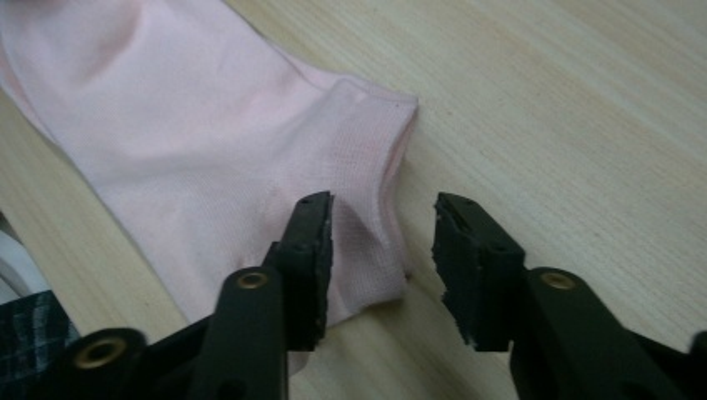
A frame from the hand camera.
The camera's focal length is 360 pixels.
Operator: Compute the depth of pixel [294, 102] in camera coordinates.
Options: 7.4cm | 25.3cm | 13.7cm | 4.0cm
Robot: 13.7cm
Operator: Estimate the camera's range to pixel [602, 139].
Options: 6.1cm | 12.4cm
Robot: 12.4cm
Operator: Can you tell if pixel [514, 89] is more than 5.5cm away from the camera?
Options: No | Yes
Robot: Yes
Operator: Tell me the distance from the viewpoint to pixel [44, 247].
Options: 21.7cm | 13.8cm
Robot: 13.8cm
Operator: How far off is pixel [110, 127] from whoever took this picture?
Options: 53.8cm | 14.4cm | 27.8cm
Robot: 14.4cm
Operator: I need to know if pixel [219, 189] is closer than 30cm to the camera.
Options: No | Yes
Robot: Yes
Operator: what depth is pixel [417, 57] at
Options: 9.3cm | 6.2cm | 14.0cm | 4.1cm
Robot: 14.0cm
Operator: how far between pixel [294, 102] and pixel [417, 57]
Options: 1.9cm | 8.3cm | 3.1cm | 5.1cm
Robot: 5.1cm
